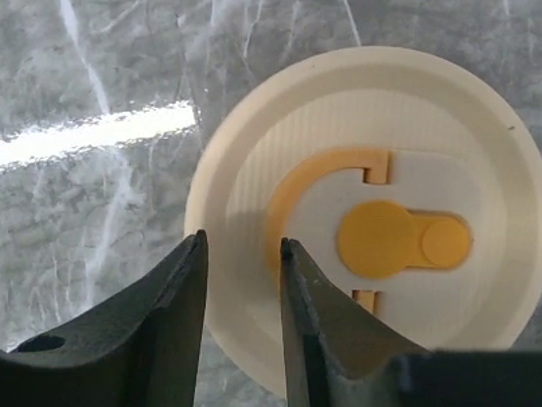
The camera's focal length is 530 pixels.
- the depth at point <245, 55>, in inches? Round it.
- 8in.
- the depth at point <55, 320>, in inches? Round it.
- 9in.
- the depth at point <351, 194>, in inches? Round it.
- 6in.
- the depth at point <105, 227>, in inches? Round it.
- 9in.
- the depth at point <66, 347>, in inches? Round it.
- 3in.
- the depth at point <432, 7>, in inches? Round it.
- 8in.
